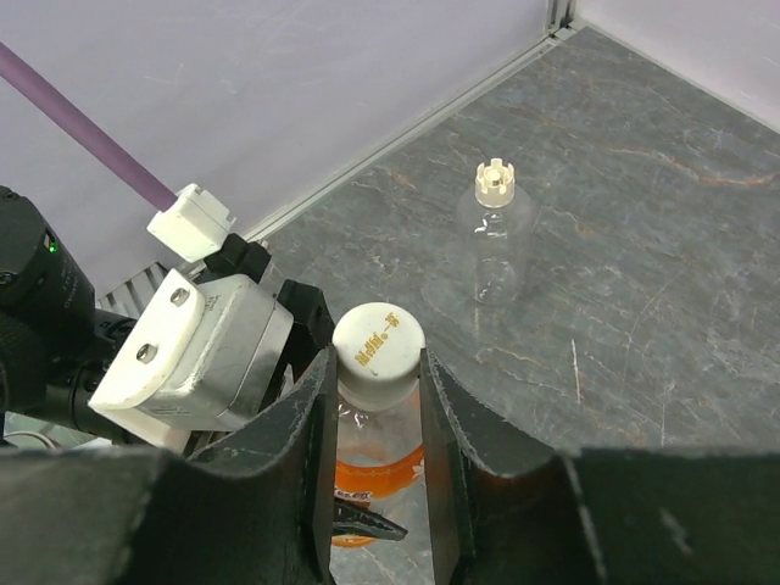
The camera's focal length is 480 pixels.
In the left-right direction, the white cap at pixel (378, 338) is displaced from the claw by 0.1 cm to the left.
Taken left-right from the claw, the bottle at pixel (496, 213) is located 9.7 cm to the right.
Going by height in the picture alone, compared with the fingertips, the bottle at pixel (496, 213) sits higher.
